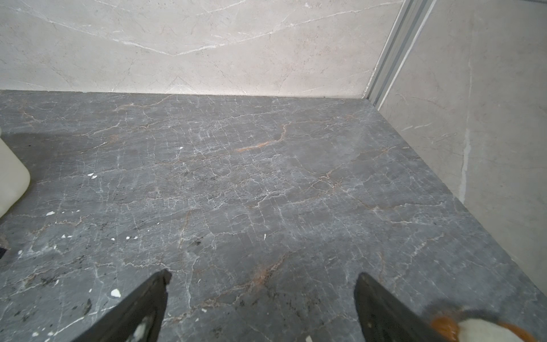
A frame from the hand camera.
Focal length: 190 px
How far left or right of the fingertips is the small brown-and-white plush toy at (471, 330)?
right by 5.9 inches

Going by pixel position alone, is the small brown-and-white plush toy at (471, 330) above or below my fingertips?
below

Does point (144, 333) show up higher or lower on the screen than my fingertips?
lower

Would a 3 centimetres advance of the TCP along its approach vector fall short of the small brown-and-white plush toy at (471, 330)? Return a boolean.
false

